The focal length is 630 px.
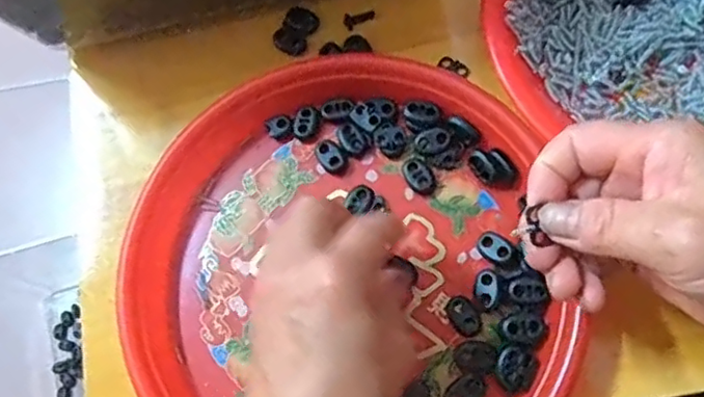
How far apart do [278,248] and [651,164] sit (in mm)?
158

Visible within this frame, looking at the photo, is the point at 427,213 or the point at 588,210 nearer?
the point at 588,210

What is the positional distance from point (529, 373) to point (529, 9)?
0.199 m

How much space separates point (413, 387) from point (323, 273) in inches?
4.32

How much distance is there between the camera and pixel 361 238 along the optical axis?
0.873 feet

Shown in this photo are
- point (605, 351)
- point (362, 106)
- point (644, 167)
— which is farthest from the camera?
point (362, 106)

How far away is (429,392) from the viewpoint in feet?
1.063

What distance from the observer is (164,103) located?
397mm

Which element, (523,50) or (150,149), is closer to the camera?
(523,50)

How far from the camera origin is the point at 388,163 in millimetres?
358

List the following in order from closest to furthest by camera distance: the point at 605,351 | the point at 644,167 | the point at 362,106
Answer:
the point at 644,167 < the point at 605,351 < the point at 362,106

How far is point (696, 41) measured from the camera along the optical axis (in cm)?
34.6

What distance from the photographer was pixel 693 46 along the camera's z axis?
1.135 ft

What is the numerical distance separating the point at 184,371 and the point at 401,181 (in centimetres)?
15.7

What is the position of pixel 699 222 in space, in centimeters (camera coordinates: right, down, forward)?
(12.3, 0.9, 22.4)

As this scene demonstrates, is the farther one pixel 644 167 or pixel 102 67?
pixel 102 67

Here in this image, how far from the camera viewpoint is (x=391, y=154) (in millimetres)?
354

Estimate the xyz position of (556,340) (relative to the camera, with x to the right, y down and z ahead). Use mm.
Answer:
(100, 70, 311)

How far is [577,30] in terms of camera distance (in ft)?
1.176

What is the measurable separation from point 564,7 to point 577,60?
0.106ft

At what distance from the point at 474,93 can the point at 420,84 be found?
3.0cm

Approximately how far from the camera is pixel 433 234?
34.5 centimetres

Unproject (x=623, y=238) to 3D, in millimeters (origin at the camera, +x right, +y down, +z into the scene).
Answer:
(102, 15, 237)
